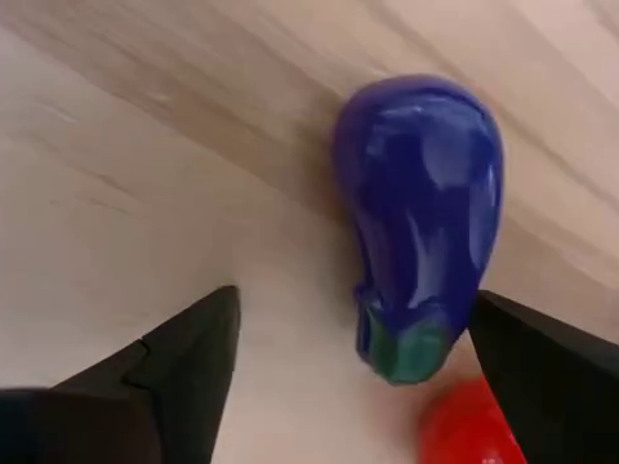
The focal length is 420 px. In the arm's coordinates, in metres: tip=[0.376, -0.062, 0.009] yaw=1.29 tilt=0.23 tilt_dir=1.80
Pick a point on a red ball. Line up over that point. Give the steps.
Red ball: at (467, 437)
Going straight down, the gripper lands at: (352, 306)
Offset right in the picture: about 0.034 m
Offset up in the picture: about -0.041 m
Picture right, in the arm's axes = (cos(yaw), sin(yaw)) = (cos(1.29), sin(1.29)) = (0.277, 0.961)
Picture up, in the arm's axes = (-sin(yaw), cos(yaw)) = (-0.961, 0.277)
Move = offset right * picture right + offset up * picture up = 0.034 * (0.277, 0.961) + (-0.041) * (-0.961, 0.277) = (0.049, 0.021) m
Goal = tip + move = (0.376, -0.062) + (0.049, 0.021) = (0.425, -0.041) m
Distance to move = sqrt(0.049^2 + 0.021^2) = 0.053 m
Lined up before moving (within 0.02 m)? 0.053 >= 0.02, so no
